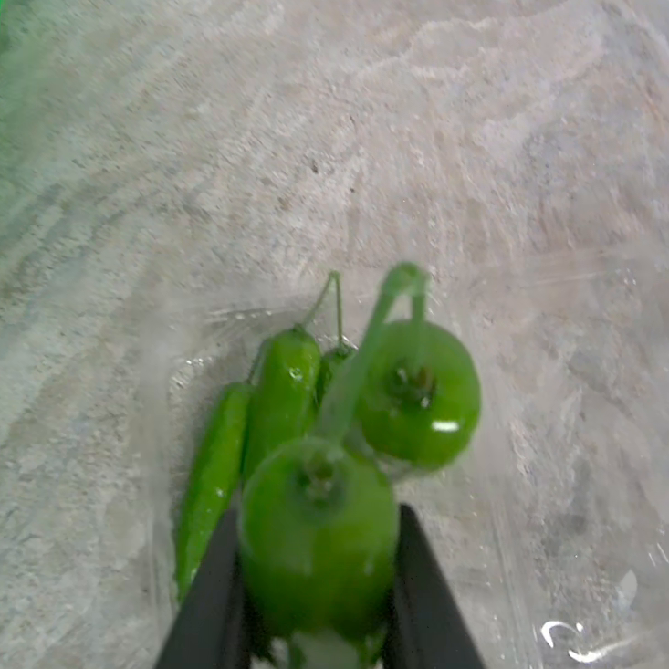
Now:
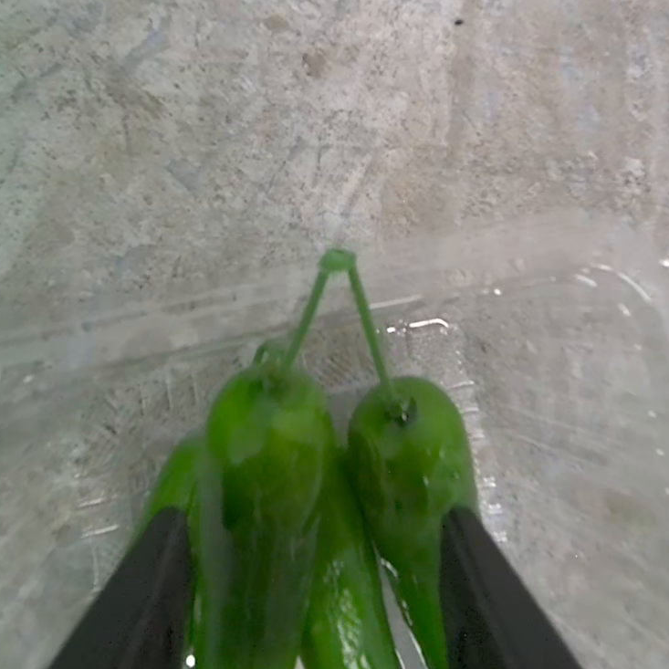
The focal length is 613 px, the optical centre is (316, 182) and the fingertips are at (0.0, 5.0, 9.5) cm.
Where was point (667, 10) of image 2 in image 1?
[446, 195]
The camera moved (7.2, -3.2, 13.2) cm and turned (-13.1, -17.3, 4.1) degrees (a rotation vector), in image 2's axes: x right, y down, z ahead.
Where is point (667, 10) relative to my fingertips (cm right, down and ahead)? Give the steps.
In image 1: (446, 195)
Lens distortion: small, but non-square pixels can throw off triangulation
Estimated depth ≈ 17.0 cm
Right of the camera ≈ 9.8 cm
Down from the camera ≈ -4.5 cm
From the fingertips = (right, down, depth) − fingertips = (9.8, -4.5, 17.0) − (0.0, 5.0, 9.5) = (9.8, -9.5, 7.5) cm
Between the fingers? no
